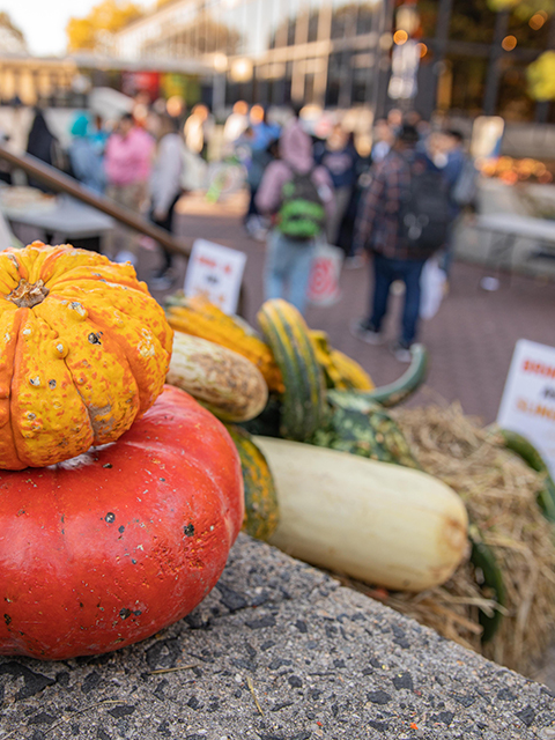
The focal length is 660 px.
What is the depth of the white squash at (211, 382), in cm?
183.8
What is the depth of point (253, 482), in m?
1.88
